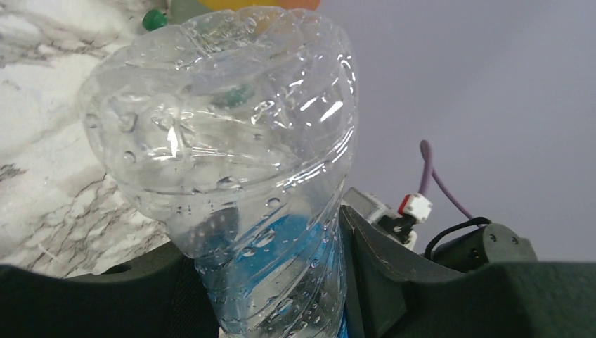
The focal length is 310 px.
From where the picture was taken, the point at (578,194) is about 67.1 centimetres away.
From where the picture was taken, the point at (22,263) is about 25.3 centimetres away.
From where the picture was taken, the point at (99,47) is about 37.5 centimetres away.
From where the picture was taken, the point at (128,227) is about 34.3 centimetres away.
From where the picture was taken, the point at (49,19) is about 33.1 centimetres away.
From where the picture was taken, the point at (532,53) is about 61.4 centimetres away.
